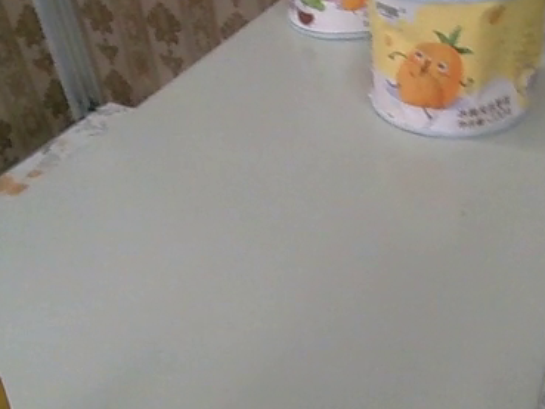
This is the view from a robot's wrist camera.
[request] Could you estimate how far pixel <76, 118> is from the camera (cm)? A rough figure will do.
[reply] approx. 108 cm
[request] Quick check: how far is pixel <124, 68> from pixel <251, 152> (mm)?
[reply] approx. 805 mm
